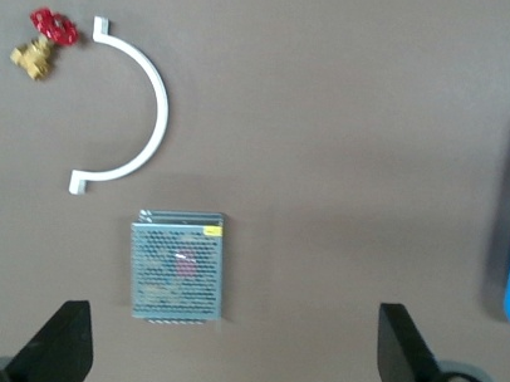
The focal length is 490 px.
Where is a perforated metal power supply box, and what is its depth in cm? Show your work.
Location: (176, 253)
Opposite edges: (175, 322), (177, 212)
Apparent size = √((177 - 175)² + (322 - 212)²) = 110 px
Physical size ≈ 12.6 cm
Depth = focal length · physical size / apparent size = 490 · 12.6 / 110 = 56.1 cm
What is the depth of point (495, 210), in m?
0.581
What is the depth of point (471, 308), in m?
0.594
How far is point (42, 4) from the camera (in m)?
0.547
